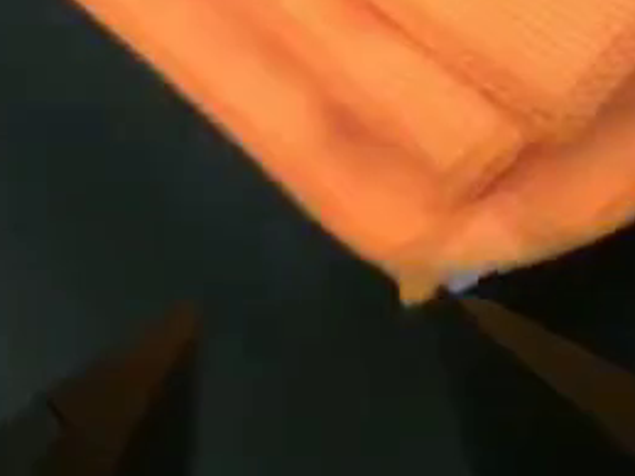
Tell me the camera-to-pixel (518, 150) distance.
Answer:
That's 13.4cm.
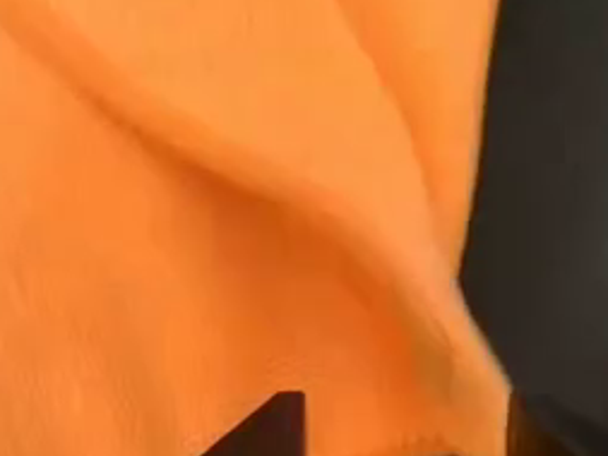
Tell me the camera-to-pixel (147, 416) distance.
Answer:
That's 13.1cm.
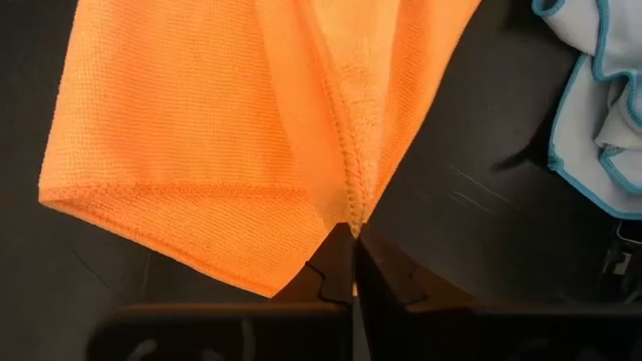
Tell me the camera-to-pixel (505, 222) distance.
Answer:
That's 24.5cm.
